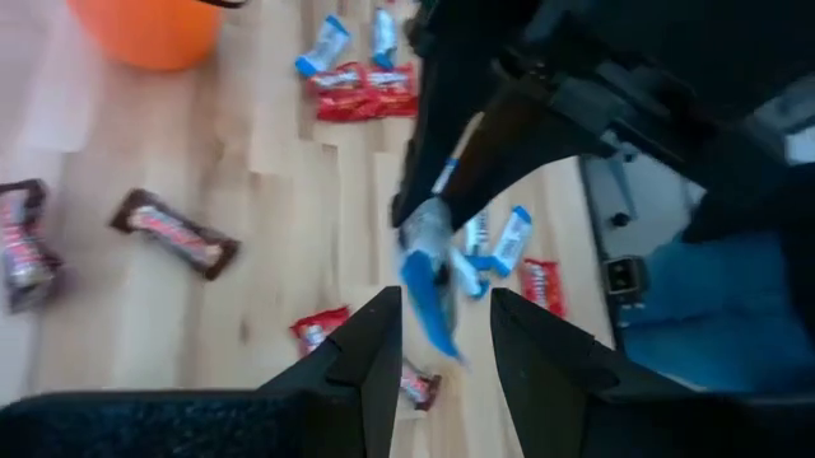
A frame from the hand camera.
Side of the red packet at (x=541, y=285) with respect to the end effector: left or right? Answer: right
Robot self-check: advance 80 cm in gripper direction; still short of the red packet at (x=541, y=285)? Yes or no? Answer: no
